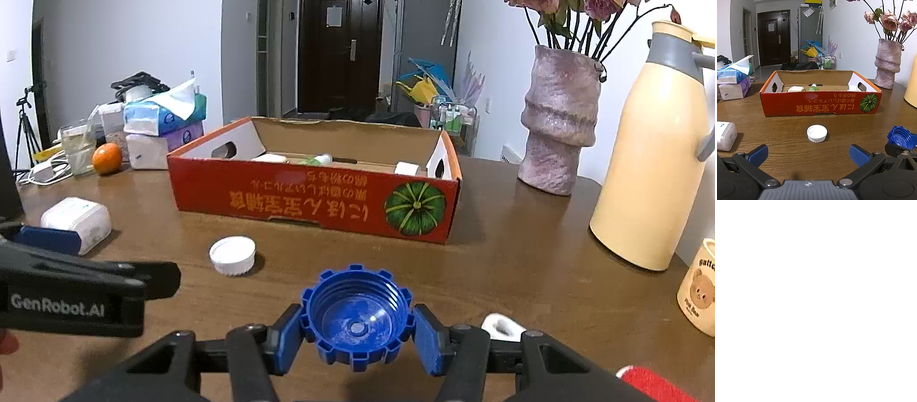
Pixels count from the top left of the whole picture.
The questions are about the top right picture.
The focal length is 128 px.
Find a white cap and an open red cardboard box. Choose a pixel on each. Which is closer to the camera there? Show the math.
White cap: pixel (817, 133), depth ~ 25.5 cm
Open red cardboard box: pixel (820, 104), depth ~ 31.6 cm
Depths: 25.5 < 31.6
Closer to the camera: white cap
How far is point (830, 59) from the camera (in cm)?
181.9
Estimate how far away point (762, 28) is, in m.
3.506
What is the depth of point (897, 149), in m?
0.139
